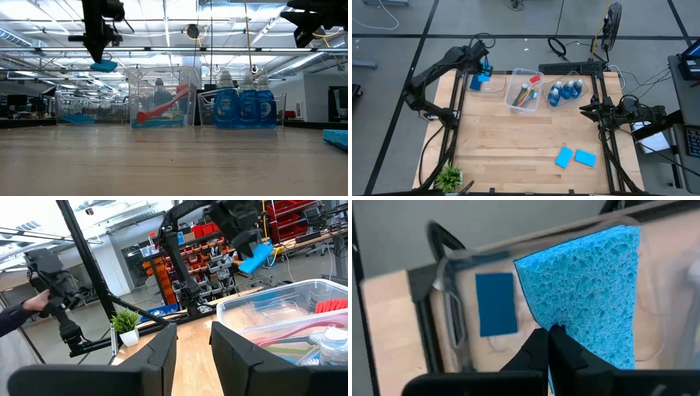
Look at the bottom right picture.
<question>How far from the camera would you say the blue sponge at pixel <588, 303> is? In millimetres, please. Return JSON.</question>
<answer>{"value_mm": 104}</answer>
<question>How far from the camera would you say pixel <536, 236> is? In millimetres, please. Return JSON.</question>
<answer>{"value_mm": 318}</answer>
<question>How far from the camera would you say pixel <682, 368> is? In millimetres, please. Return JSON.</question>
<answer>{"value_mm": 290}</answer>
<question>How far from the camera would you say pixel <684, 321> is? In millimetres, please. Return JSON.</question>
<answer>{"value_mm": 293}</answer>
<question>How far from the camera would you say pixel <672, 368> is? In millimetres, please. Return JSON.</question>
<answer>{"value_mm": 291}</answer>
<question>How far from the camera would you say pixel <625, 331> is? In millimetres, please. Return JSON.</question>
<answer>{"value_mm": 117}</answer>
